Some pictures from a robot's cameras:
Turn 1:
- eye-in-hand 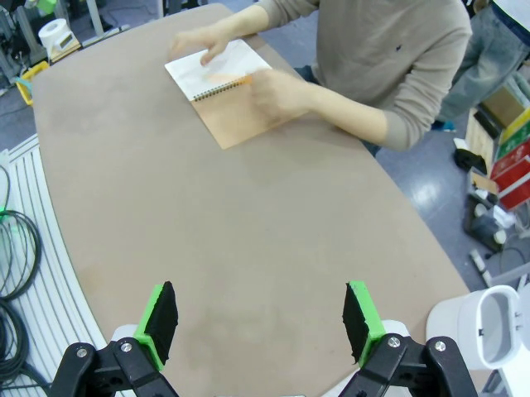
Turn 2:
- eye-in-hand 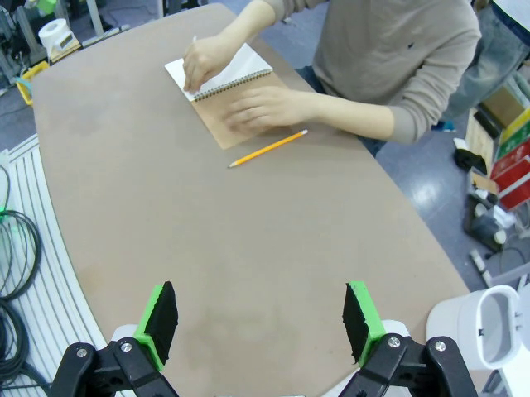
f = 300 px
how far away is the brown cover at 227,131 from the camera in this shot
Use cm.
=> 56.9 cm
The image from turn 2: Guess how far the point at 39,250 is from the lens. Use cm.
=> 55.3 cm
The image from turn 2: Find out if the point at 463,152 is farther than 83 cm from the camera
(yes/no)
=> Yes
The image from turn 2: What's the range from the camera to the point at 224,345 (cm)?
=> 41.8 cm
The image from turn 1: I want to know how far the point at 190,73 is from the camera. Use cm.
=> 61.8 cm
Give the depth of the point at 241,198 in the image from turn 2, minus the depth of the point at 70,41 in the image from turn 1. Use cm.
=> -83.8 cm
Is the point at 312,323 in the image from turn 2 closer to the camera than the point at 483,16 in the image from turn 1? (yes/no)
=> Yes
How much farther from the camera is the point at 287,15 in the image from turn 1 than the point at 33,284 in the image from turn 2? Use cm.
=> 16.9 cm
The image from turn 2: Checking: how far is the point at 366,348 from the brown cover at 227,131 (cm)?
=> 52.3 cm
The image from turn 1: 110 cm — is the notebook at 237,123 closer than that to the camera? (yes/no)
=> Yes
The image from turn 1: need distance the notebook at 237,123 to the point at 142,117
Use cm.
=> 19.5 cm
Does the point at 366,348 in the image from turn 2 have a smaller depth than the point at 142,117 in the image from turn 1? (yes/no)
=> Yes
